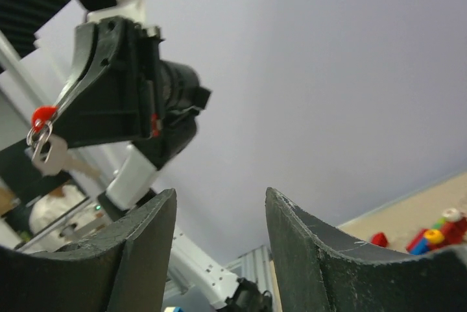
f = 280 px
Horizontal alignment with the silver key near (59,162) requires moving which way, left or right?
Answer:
left
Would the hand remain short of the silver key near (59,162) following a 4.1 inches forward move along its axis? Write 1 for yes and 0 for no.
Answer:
0
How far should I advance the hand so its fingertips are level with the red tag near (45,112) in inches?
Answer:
2.8
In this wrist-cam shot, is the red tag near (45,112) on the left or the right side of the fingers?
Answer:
left
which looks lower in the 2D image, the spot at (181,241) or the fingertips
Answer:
the spot at (181,241)
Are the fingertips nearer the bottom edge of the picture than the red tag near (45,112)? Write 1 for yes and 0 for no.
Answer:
1
